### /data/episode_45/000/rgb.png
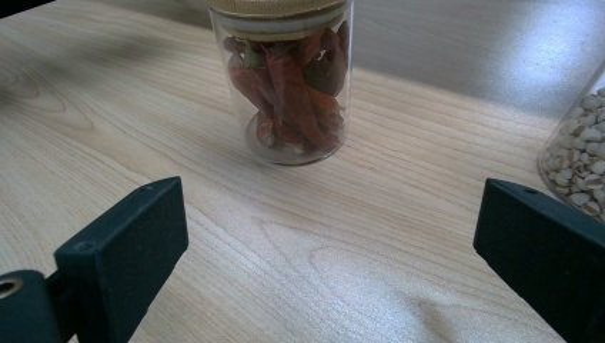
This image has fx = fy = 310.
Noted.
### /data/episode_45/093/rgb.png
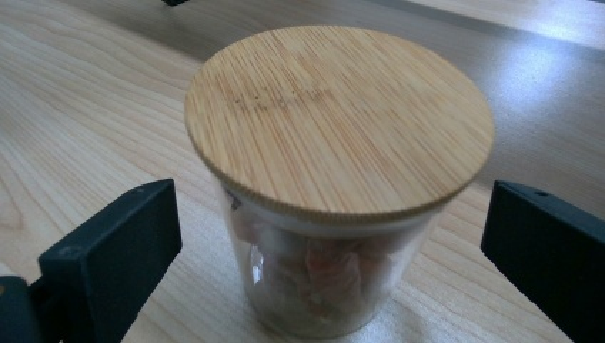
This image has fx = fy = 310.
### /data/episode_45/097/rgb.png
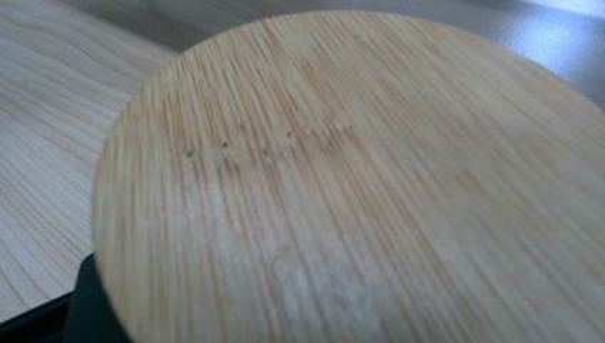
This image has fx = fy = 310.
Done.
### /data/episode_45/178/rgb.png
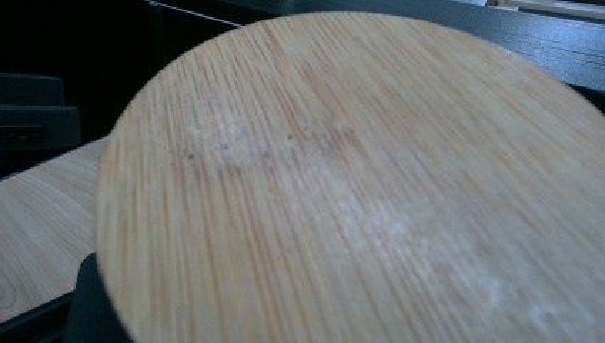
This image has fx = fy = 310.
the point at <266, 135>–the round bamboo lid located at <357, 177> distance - 2.1 cm.
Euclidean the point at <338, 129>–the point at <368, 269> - 3.0 cm.
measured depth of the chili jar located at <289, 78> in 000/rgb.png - 14.4 cm.
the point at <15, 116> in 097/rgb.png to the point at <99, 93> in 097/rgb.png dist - 4.5 cm.
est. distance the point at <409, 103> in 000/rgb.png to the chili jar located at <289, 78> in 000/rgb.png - 10.7 cm.
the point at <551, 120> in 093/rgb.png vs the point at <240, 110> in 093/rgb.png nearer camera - The point at <240, 110> in 093/rgb.png.
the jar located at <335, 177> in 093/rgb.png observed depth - 6.1 cm.
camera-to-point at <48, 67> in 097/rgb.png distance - 20.3 cm.
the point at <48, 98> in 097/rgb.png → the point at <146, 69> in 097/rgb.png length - 5.7 cm.
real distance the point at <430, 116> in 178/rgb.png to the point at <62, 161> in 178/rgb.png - 43.6 cm.
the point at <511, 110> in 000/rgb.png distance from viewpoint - 20.4 cm.
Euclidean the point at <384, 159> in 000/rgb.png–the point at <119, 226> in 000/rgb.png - 14.7 cm.
